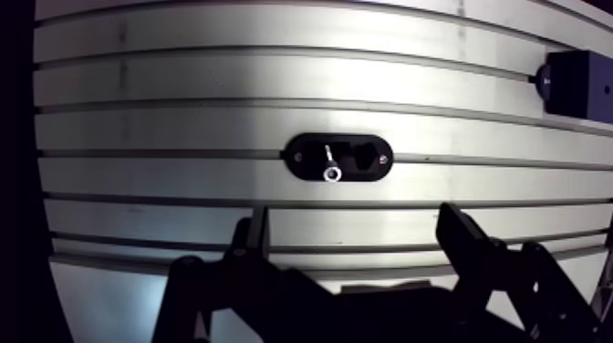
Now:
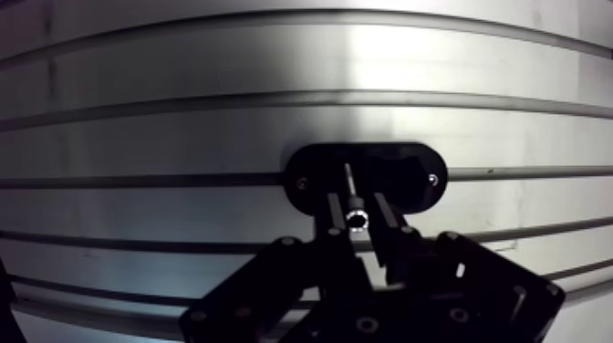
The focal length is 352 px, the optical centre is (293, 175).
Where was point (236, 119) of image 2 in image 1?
[257, 114]
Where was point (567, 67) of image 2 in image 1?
[486, 87]
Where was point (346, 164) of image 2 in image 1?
[326, 145]
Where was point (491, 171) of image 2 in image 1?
[427, 158]
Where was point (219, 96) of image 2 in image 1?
[246, 98]
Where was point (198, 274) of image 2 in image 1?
[219, 223]
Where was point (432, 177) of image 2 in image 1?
[383, 157]
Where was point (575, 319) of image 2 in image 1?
hidden
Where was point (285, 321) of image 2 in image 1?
[279, 263]
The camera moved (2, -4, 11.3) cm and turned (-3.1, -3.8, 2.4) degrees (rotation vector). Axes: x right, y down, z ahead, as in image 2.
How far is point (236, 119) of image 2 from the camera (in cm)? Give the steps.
Match in image 1: (257, 114)
Lens distortion: small
With the camera's turn undone = (257, 114) rotated by (3.1, 3.8, -2.4) degrees = (277, 96)
Shift in x = 277 - 236 = 41 px
Pixels from centre = 277 - 293 = -16 px
Depth = (focal length × move right - pixels from centre × move ahead) / shift = (352 × 2 - (-16) × 11.3) / 41 = (704 - (-180.8)) / 41 = 884.8 / 41 = 21.6 cm
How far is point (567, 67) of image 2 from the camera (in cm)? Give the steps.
Match in image 1: (486, 87)
Lens distortion: too large to triangulate
Depth ≈ 19.2 cm
